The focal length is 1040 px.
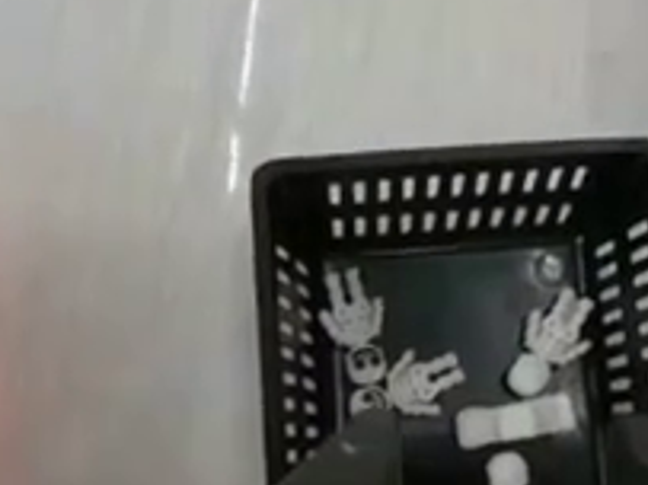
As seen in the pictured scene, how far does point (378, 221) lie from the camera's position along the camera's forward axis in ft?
1.009

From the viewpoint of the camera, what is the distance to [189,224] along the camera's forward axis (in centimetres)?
33.0

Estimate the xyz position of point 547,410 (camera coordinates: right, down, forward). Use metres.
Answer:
(0.066, 0.049, 0.297)

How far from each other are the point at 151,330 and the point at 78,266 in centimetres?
3.1

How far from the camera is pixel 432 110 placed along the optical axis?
334 mm

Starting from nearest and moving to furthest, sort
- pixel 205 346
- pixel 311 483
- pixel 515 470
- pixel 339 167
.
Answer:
pixel 311 483, pixel 339 167, pixel 515 470, pixel 205 346

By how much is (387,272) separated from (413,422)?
0.151 feet

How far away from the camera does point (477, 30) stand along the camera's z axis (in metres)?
0.339

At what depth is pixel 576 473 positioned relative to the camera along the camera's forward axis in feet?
0.987

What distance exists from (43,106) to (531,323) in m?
0.169

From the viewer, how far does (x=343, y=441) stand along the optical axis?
3.83 inches

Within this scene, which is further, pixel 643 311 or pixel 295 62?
pixel 295 62

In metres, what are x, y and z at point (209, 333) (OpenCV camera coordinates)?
(-0.035, 0.028, 0.322)

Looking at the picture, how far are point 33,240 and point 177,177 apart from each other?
0.048 m

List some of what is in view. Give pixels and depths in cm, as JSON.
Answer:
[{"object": "black tray", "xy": [470, 429], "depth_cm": 30.1}]

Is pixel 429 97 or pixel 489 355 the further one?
pixel 429 97

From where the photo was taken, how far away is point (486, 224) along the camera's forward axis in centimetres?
31.1

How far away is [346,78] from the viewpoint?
1.107 ft
